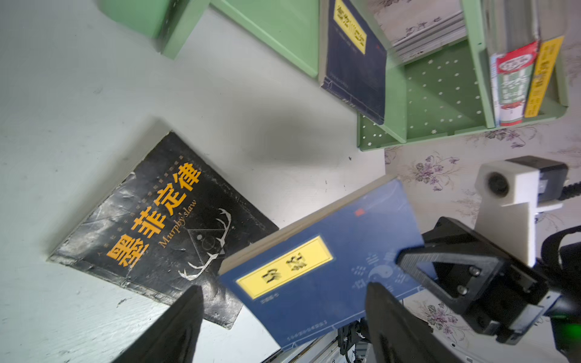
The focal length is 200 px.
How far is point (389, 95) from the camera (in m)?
0.432
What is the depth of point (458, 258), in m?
0.191
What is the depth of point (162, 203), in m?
0.234
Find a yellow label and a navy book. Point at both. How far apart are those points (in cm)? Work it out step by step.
Yellow label: pixel (311, 255), depth ≈ 19.6 cm
Navy book: pixel (352, 50), depth ≈ 30.3 cm
Gap in the image plane ≈ 25.7 cm
Depth gap = 30.3 − 19.6 = 10.7 cm
Distance = √(gap in the image plane² + depth gap²) = √(25.7² + 10.7²) = 27.8 cm
